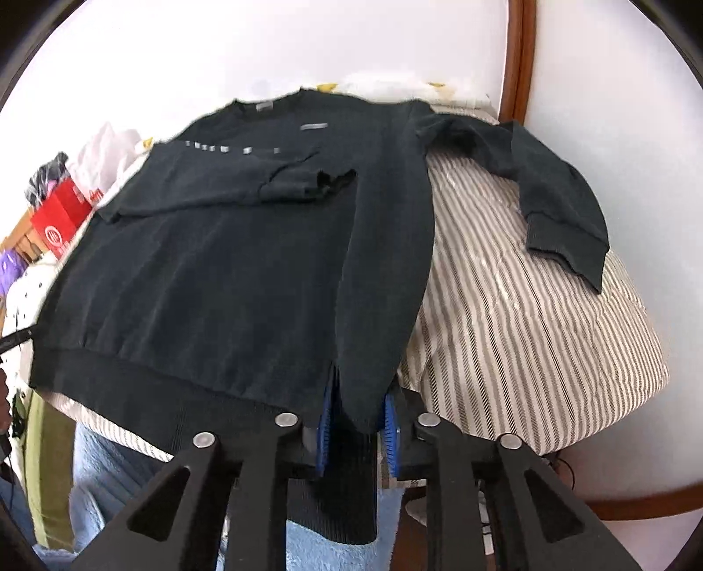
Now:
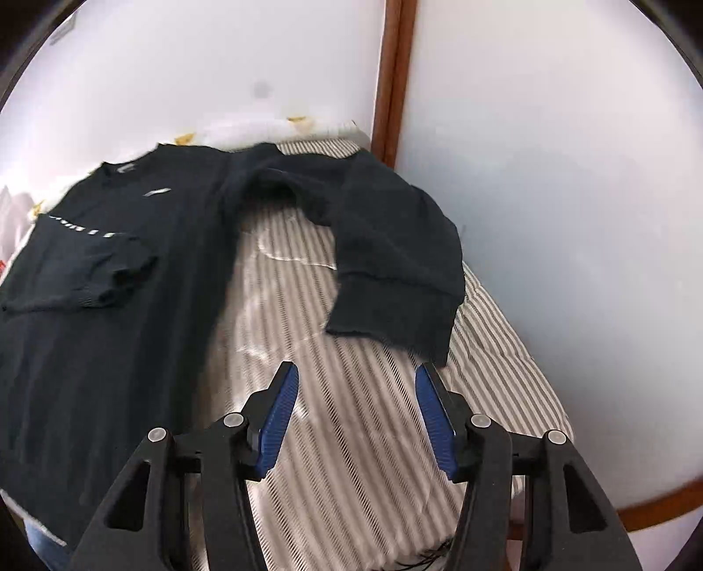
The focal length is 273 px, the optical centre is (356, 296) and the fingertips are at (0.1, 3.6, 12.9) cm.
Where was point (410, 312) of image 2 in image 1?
[583, 246]
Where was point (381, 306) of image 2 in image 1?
[564, 238]
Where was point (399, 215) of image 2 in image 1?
[559, 176]
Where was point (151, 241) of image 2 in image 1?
[332, 159]
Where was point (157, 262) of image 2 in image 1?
[354, 173]
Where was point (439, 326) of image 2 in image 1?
[598, 263]
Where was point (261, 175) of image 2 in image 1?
[453, 123]
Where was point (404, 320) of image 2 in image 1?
[580, 251]
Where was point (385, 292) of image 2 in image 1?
[565, 229]
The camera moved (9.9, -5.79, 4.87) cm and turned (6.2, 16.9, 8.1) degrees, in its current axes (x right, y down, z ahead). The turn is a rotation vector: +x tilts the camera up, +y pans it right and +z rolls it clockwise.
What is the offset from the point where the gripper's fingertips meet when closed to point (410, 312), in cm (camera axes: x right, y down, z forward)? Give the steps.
Same point in image 1: (583, 246)
Lens distortion: too large to triangulate
Depth by eye ~ 18.7 cm
Right of the camera = (x - centre x) * depth / focal length = (410 - 356) * 18.7 / 273 = 3.7 cm
Down from the camera = (y - centre y) * depth / focal length = (312 - 296) * 18.7 / 273 = 1.1 cm
From the fingertips = (right, down, depth) - fingertips = (3.7, 1.1, 18.7) - (0.1, 3.6, 12.9) = (3.6, -2.5, 5.8) cm
Would closing now pinch that exact spot? no
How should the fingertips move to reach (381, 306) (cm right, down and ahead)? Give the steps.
Same point in image 1: (564, 238)
Lens distortion: too large to triangulate
Depth by eye ~ 19.4 cm
Right of the camera = (x - centre x) * depth / focal length = (381 - 356) * 19.4 / 273 = 1.8 cm
Down from the camera = (y - centre y) * depth / focal length = (306 - 296) * 19.4 / 273 = 0.7 cm
From the fingertips = (right, down, depth) - fingertips = (1.8, 0.7, 19.4) - (0.1, 3.6, 12.9) = (1.7, -2.9, 6.5) cm
Would closing now pinch that exact spot? no
